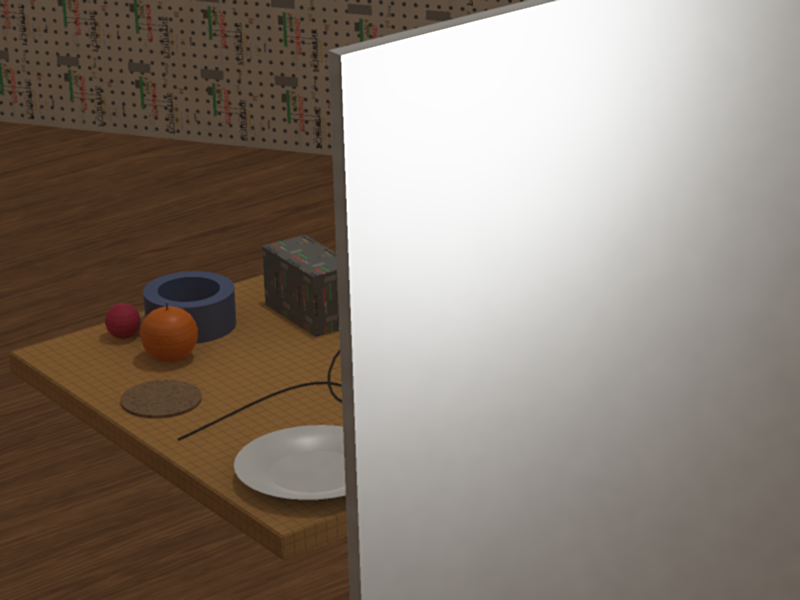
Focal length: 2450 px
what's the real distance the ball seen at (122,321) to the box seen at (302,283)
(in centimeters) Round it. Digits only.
22
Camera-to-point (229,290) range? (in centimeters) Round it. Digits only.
295
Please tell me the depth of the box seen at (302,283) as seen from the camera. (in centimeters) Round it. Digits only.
293
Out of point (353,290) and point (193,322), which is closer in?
point (353,290)
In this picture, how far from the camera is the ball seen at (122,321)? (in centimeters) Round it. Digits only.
292
